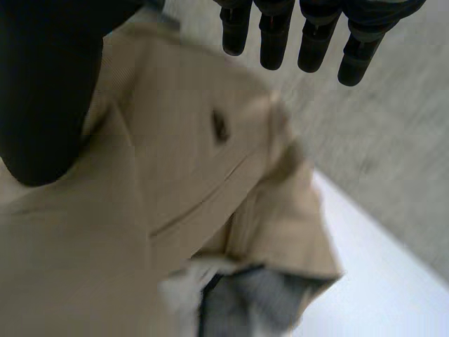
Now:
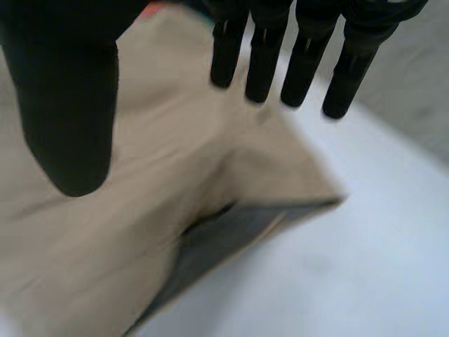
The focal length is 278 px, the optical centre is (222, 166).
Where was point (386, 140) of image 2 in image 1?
[321, 195]
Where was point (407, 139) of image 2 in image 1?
[344, 196]
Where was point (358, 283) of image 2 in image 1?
out of view
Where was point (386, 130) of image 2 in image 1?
[321, 183]
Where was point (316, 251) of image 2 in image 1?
out of view
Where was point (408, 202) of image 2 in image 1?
[344, 290]
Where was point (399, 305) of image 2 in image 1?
out of view
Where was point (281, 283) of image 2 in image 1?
out of view
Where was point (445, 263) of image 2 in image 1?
out of view
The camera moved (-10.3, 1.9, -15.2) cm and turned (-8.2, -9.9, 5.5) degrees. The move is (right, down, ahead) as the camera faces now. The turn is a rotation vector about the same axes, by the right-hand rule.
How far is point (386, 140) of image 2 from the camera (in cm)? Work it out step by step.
Same point in image 1: (321, 195)
Lens distortion: small
Without the rotation = (321, 195) rotated by (8.2, 9.9, -5.5) degrees = (380, 143)
Shift in x = 380 − 386 = -6 px, too small to triangulate
Depth by eye ≈ 59.0 cm
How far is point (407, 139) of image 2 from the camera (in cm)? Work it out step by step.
Same point in image 1: (344, 196)
Lens distortion: small
Without the rotation = (344, 196) rotated by (8.2, 9.9, -5.5) degrees = (407, 142)
Shift in y = 142 − 139 = 3 px, too small to triangulate
Depth by eye ≈ 63.0 cm
